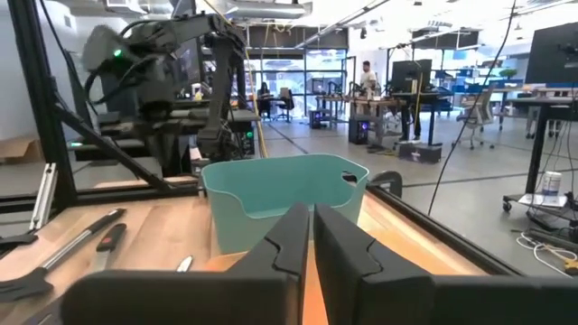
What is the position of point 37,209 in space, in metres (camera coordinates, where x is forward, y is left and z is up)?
(0.592, 0.507, -0.094)

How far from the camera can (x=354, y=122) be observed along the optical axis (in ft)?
16.33

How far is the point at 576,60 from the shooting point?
1.93m

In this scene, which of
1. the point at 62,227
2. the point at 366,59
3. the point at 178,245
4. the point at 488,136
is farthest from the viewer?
the point at 366,59

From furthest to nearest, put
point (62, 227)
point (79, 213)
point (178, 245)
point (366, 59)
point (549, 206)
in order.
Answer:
point (366, 59)
point (549, 206)
point (79, 213)
point (62, 227)
point (178, 245)

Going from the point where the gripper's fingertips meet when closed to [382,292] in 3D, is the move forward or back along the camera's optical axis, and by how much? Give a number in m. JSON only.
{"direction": "back", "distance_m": 0.056}

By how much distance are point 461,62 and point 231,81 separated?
5849mm

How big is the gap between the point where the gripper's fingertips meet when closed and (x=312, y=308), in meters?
0.29

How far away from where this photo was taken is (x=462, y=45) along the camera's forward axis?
524.1 cm

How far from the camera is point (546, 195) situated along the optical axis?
7.393ft

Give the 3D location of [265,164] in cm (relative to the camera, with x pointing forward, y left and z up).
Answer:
(59.3, 4.1, -0.2)

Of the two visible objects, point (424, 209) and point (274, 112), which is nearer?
point (424, 209)

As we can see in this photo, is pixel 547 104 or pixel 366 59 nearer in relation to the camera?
pixel 547 104

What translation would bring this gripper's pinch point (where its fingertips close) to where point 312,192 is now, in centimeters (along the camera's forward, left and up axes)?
(51.3, -4.4, -4.2)

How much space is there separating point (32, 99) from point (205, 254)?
0.51 m

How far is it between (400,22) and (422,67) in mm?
1958

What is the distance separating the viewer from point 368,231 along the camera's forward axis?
0.54 metres

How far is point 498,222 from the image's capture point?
2.17m

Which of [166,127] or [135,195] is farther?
[135,195]

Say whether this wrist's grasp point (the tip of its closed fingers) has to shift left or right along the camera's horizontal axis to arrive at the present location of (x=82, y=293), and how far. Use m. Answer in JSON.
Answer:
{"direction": "left", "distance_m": 0.034}

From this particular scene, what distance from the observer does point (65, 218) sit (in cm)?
61.7

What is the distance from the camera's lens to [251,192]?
1.959ft

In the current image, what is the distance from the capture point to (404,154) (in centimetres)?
399.4

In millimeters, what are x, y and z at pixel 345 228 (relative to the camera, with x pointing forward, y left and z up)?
(82, -16, -18)

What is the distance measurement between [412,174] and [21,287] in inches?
135.30

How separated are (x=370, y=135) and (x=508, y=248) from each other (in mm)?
3205

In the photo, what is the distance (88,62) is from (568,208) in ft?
9.25
